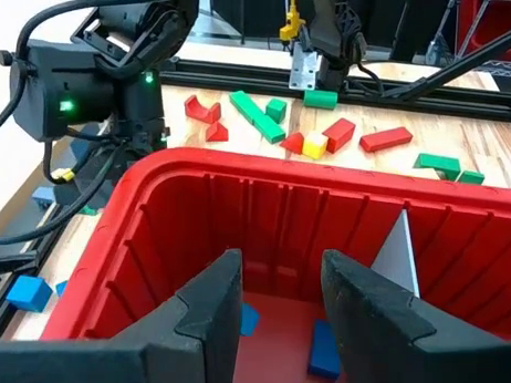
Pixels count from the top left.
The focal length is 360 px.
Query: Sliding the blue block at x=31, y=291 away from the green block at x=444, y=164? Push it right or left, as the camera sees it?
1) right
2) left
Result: 2) left
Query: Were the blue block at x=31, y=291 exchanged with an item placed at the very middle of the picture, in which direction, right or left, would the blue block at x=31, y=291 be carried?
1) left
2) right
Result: 2) right
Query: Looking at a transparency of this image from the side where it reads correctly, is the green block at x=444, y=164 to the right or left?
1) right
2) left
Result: 1) right
